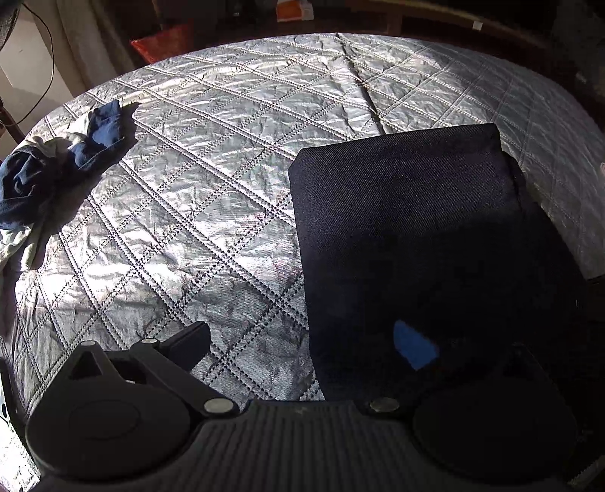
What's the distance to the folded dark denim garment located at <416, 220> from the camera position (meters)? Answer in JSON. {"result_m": 0.163}
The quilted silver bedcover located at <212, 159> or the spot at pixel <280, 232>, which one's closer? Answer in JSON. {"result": "spot at pixel <280, 232>"}
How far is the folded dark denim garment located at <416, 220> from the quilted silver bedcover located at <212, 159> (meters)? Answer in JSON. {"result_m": 0.179}
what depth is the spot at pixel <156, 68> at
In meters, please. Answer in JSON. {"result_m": 0.350}
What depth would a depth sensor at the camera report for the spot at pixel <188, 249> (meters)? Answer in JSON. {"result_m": 0.194}
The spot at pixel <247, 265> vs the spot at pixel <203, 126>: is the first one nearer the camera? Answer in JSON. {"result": true}
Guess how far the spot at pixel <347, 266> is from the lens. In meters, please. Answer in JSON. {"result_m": 0.156}
